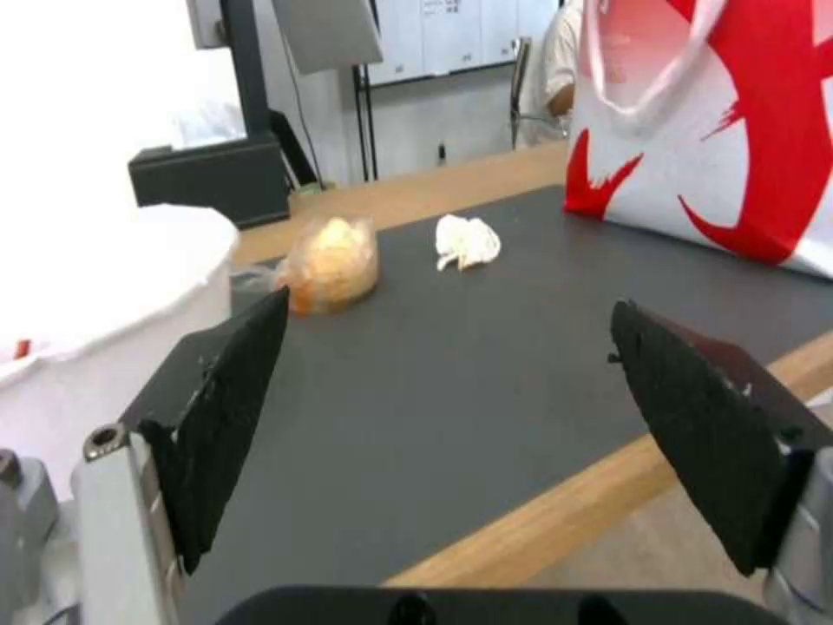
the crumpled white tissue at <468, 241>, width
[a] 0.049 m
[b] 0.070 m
[b] 0.070 m
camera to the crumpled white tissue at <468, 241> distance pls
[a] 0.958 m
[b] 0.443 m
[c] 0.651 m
[b] 0.443 m
